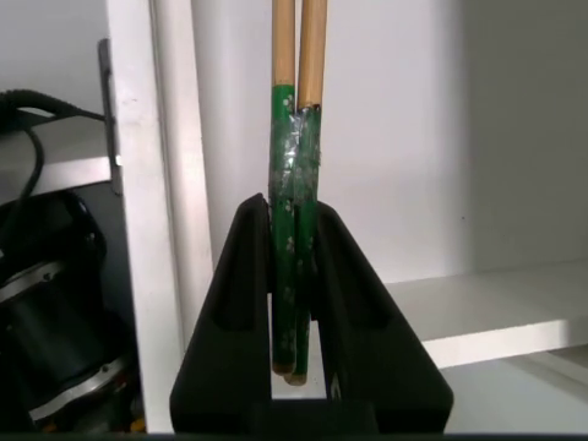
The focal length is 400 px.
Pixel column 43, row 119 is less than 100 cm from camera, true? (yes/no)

yes

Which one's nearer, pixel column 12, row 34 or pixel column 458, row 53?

pixel column 458, row 53

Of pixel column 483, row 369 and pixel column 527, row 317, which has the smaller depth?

pixel column 527, row 317

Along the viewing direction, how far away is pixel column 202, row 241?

20.0 cm

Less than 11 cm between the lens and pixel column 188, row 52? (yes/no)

no

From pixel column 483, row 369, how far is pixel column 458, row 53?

27.8 cm

